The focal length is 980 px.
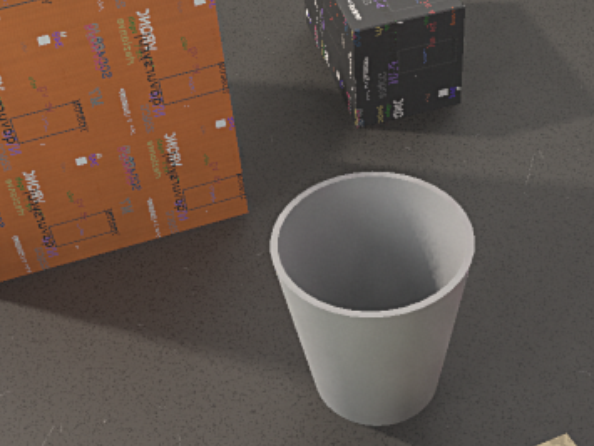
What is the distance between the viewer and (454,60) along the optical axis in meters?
0.592

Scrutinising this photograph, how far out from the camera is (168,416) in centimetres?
46.8

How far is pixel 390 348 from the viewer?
0.401 meters

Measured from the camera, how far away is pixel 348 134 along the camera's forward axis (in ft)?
1.988

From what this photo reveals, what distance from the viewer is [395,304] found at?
482 millimetres

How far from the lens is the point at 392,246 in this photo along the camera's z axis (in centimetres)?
46.1

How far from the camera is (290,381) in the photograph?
0.478 m

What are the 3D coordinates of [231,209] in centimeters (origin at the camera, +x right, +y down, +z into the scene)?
(-3.7, -0.8, 55.7)

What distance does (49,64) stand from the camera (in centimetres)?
45.7
